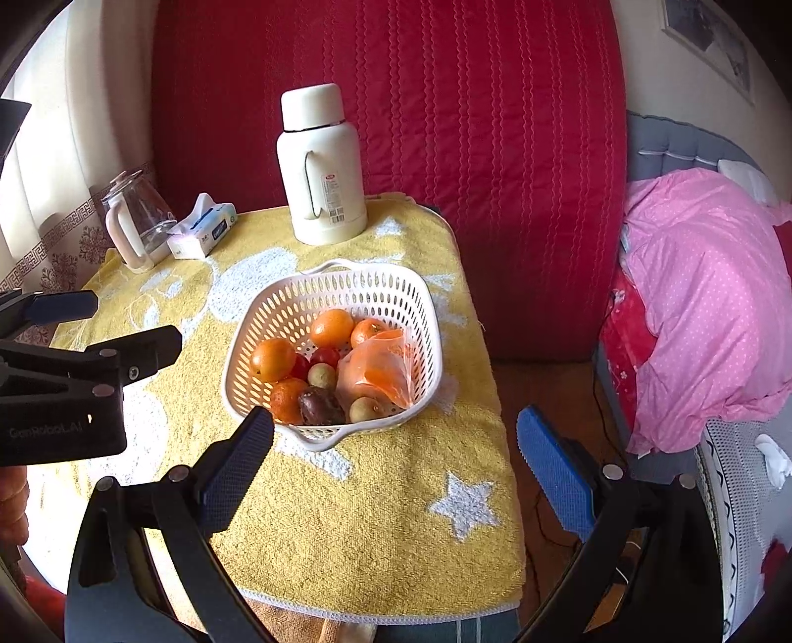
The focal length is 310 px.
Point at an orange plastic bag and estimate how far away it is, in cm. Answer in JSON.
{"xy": [377, 369], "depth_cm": 22.4}
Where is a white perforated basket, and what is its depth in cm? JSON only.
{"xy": [391, 293], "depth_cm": 29.4}
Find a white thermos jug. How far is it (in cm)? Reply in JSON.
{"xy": [317, 144], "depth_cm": 34.3}
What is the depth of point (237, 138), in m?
0.788
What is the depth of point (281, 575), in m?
0.156
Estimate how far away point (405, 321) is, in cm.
29.4
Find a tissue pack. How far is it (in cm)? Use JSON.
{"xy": [193, 237], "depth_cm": 42.9}
